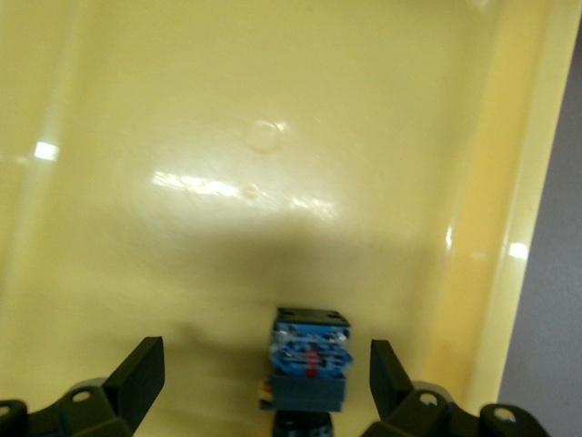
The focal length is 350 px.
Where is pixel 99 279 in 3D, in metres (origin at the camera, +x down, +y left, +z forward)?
(0.029, 0.097, 0.175)

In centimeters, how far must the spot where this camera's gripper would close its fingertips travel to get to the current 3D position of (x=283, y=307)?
2.4

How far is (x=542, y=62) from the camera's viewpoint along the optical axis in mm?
175

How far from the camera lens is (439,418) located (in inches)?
3.79

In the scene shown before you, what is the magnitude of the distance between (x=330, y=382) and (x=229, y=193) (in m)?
0.102

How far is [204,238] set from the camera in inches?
7.04

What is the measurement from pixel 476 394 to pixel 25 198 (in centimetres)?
23.6

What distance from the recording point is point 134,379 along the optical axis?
0.400 feet

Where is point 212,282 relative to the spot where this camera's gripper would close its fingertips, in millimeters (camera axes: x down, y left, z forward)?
(-28, 30, 15)

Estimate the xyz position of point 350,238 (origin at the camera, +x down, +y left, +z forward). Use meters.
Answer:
(0.009, -0.030, 0.184)

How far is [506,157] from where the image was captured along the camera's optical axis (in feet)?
0.579

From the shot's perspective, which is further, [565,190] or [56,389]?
[565,190]

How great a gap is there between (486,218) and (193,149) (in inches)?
5.99

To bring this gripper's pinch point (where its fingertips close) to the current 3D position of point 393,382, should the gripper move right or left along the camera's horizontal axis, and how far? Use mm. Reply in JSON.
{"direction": "right", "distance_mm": 44}

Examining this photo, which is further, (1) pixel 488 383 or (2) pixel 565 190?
(2) pixel 565 190

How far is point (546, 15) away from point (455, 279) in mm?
143

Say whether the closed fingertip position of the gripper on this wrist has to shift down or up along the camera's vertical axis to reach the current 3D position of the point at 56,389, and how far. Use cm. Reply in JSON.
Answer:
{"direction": "down", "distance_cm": 2.4}

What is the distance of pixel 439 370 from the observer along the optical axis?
17.7 cm

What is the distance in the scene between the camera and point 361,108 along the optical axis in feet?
0.609

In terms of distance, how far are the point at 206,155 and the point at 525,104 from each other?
0.537 feet

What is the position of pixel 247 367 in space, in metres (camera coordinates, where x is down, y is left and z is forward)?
(0.075, 0.023, 0.179)

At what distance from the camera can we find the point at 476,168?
18.6cm

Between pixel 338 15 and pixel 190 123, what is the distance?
97 mm

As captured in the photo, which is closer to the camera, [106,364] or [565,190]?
[106,364]

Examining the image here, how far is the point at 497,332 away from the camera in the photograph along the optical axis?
163 millimetres
